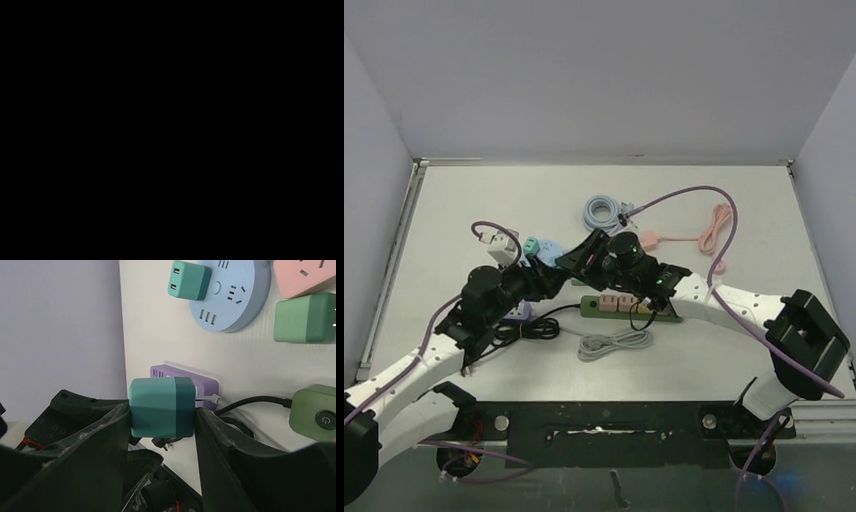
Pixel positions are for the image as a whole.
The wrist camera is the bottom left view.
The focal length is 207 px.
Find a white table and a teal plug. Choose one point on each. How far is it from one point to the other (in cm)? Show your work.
White table: at (152, 328), depth ≈ 45.4 cm
Teal plug: at (154, 401), depth ≈ 13.5 cm
Offset in the image plane ≈ 13.6 cm
Depth offset = 45.4 − 13.5 = 31.9 cm
Total distance = √(offset in the image plane² + depth offset²) = √(13.6² + 31.9²) = 34.7 cm
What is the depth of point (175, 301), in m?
0.374
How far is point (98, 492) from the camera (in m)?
0.075
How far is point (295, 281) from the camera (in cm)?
18.3
